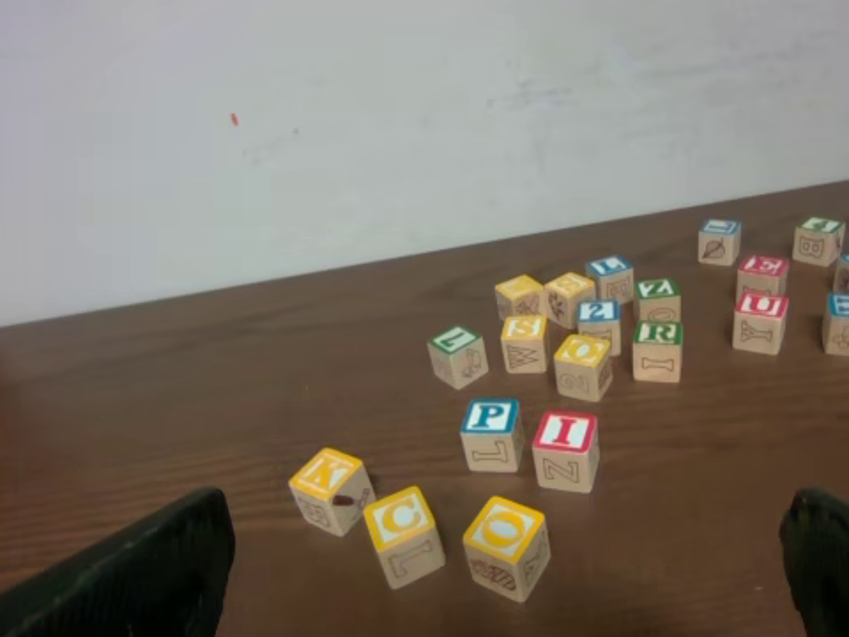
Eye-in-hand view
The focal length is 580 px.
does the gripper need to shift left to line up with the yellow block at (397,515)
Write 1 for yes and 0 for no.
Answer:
1
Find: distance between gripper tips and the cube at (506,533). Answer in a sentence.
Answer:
The Euclidean distance from the gripper fingertips to the cube at (506,533) is 17.9 centimetres.
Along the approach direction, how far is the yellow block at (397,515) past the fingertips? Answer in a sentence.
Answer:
For the fingertips to be even with the yellow block at (397,515), the arm must advance 13.8 centimetres.
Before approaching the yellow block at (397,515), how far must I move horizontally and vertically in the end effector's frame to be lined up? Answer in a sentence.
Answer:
The in-plane displacement from the gripper axis to the yellow block at (397,515) amounts to 5.0 centimetres left and 13.7 centimetres down.
